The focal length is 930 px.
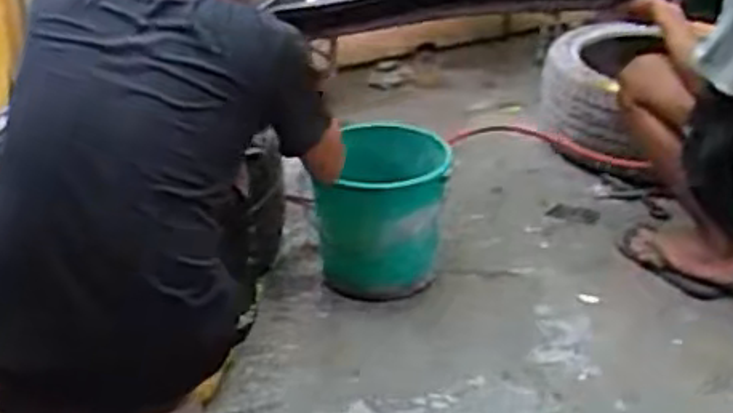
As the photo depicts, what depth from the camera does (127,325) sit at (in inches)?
46.33

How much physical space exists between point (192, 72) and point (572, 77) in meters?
1.50

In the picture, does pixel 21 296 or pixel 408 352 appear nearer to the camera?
pixel 21 296

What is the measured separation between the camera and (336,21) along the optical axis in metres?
2.02

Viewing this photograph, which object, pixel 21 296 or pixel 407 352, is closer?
pixel 21 296

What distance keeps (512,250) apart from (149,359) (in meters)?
1.04

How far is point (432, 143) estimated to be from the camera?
1.84 meters

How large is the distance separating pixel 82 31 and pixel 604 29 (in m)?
1.62

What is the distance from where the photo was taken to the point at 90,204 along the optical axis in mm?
1166

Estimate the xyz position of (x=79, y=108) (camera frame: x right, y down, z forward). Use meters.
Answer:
(-0.376, -0.129, 1.230)

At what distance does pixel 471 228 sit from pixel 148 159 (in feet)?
3.37

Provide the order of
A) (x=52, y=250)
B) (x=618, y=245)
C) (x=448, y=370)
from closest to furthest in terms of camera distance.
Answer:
(x=52, y=250), (x=448, y=370), (x=618, y=245)

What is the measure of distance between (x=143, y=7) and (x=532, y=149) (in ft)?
4.07

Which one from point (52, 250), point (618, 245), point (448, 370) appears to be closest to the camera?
point (52, 250)

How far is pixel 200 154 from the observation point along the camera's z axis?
47.04 inches

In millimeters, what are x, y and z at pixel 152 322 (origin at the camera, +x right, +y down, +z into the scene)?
(-268, 145, 1175)

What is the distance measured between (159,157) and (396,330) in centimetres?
69.7

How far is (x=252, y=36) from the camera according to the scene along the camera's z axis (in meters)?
1.28

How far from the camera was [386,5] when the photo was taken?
6.326 feet

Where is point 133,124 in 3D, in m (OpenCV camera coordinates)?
(-0.298, -0.106, 1.201)

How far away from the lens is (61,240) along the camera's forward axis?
117.1 centimetres

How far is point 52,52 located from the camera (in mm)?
1243

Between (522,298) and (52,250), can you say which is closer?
(52,250)
